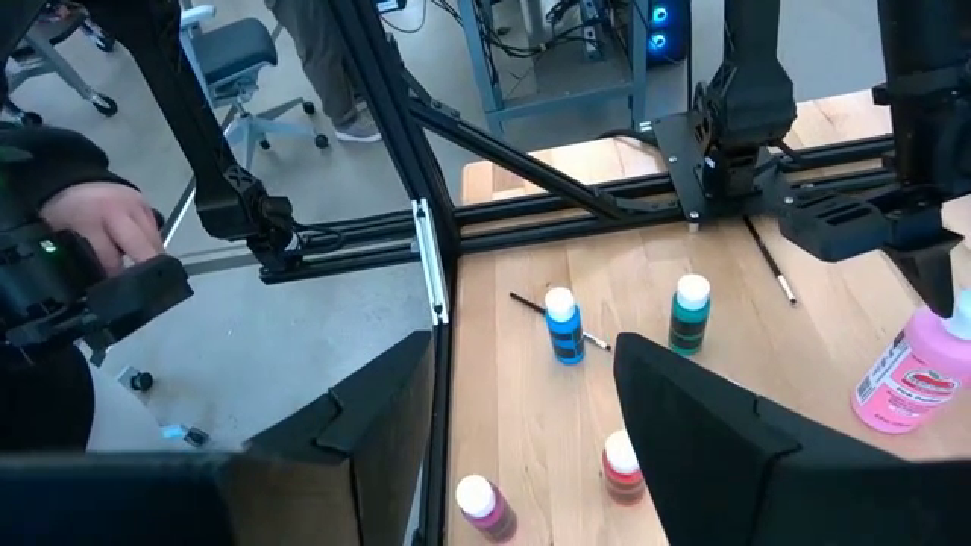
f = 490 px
> How far is the pink squeeze bottle laterally from where the fingertips are?
0.298 m to the right.
> Along the gripper's pointing direction, would the pink squeeze bottle lie beyond a 0.1 m advance? Yes or no?
Yes.
